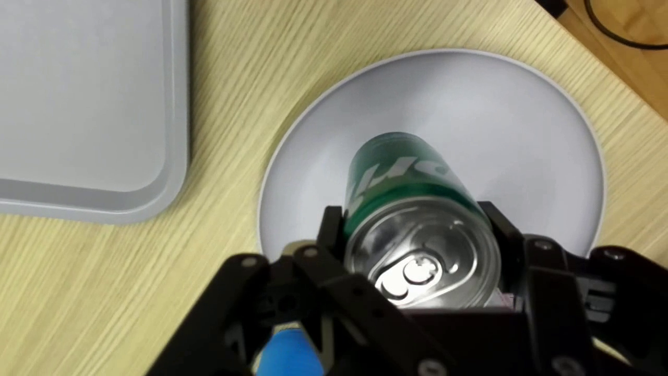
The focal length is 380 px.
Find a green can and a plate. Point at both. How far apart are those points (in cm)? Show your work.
Green can: at (415, 209), depth ≈ 13.2 cm
Plate: at (527, 115), depth ≈ 27.3 cm
Difference across the image ≈ 12.4 cm
Depth difference = 27.3 - 13.2 = 14.1 cm
Total distance = √(difference across the image² + depth difference²) = √(12.4² + 14.1²) = 18.8 cm
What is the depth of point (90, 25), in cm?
24.4
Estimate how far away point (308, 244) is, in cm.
12.7
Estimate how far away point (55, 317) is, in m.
0.333
